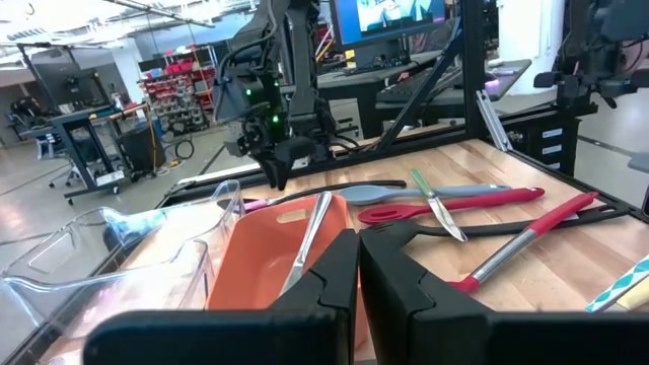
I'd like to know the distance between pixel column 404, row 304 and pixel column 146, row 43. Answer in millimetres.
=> about 4821 mm
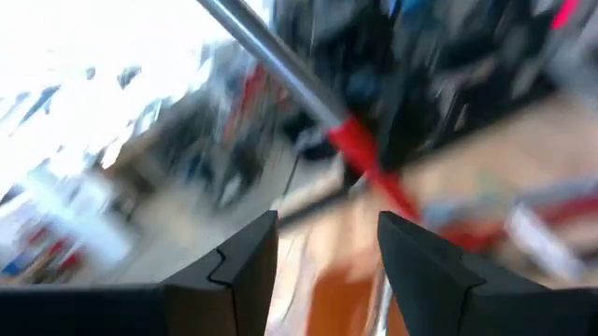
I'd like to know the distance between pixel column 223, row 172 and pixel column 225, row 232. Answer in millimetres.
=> about 1081 mm
